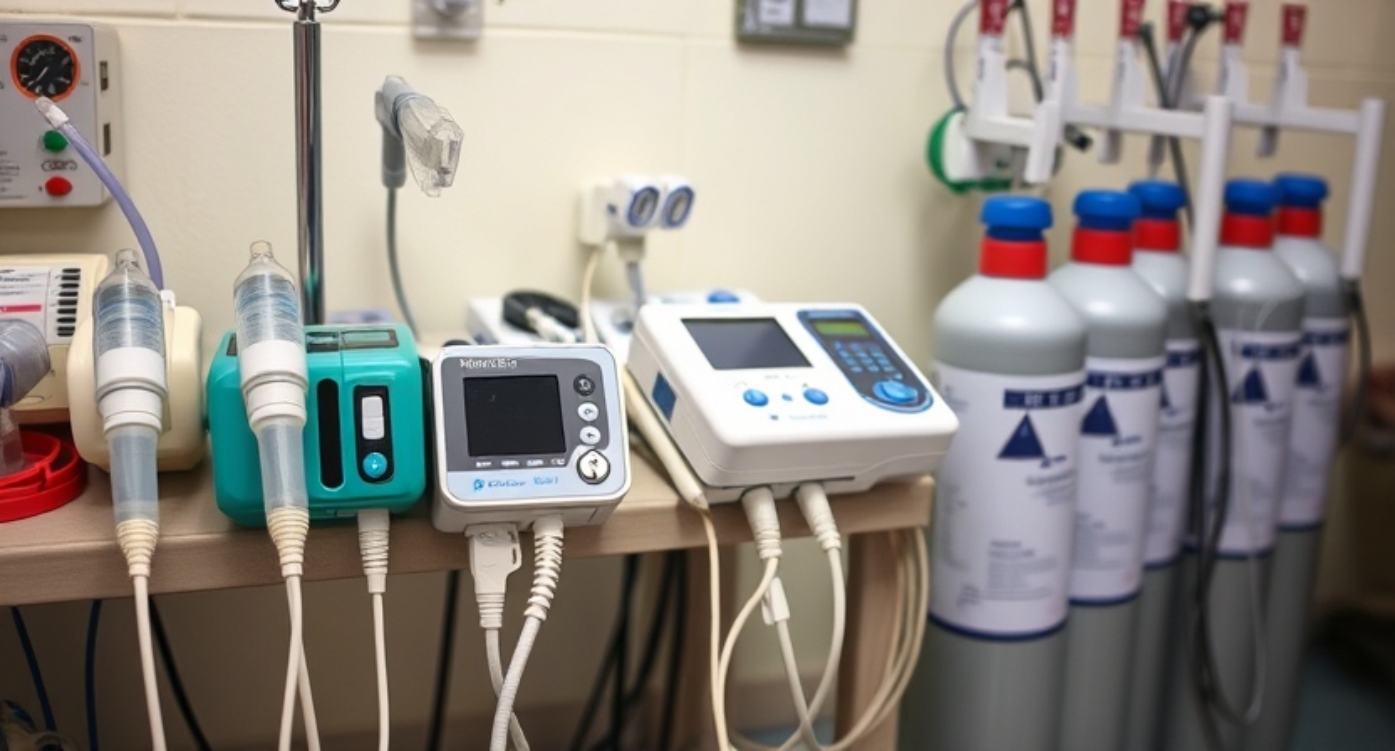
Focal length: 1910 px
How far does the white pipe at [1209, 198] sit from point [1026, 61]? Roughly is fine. About 39 cm
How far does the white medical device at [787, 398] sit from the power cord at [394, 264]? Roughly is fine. About 58 cm
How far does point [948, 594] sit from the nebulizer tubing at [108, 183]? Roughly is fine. About 100 cm
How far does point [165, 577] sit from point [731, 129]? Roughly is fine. About 94 cm
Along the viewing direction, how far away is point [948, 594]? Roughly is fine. About 215 cm
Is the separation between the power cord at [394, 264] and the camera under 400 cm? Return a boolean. True
